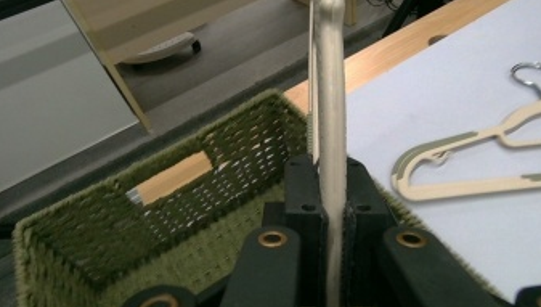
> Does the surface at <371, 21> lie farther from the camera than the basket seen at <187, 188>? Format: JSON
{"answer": true}
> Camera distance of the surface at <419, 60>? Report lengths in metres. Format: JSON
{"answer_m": 0.534}
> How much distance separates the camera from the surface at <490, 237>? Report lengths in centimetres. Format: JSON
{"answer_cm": 32.5}
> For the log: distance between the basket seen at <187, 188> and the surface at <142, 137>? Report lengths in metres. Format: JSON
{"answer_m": 1.264}
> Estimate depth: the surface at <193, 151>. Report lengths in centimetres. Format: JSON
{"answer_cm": 33.5}
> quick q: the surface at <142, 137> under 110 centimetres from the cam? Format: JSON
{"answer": false}
